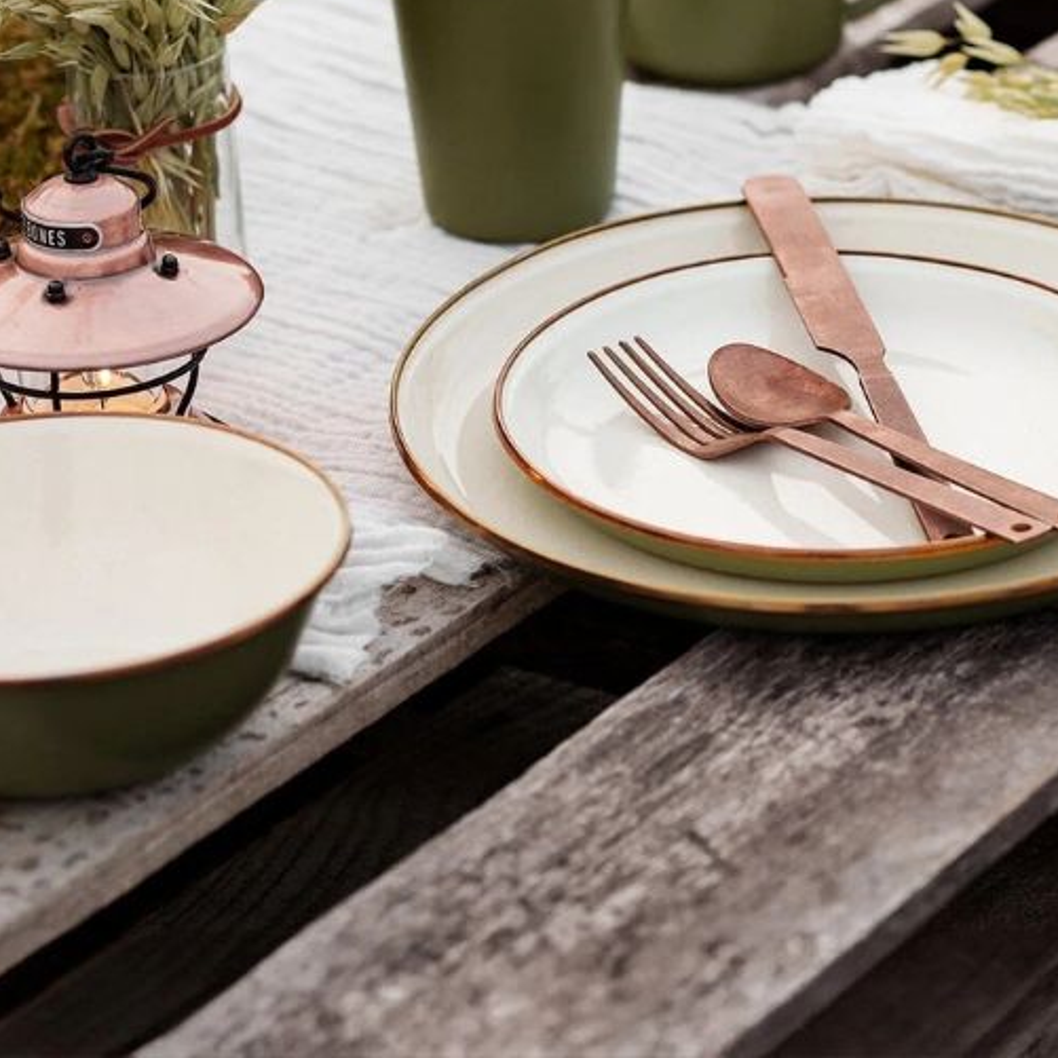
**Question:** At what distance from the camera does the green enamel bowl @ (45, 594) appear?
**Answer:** around 52.0 in

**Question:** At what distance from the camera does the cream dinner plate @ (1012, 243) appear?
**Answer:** around 59.4 in

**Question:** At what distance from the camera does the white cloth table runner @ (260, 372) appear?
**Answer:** around 58.8 in

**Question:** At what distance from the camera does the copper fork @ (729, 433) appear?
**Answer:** around 55.0 in

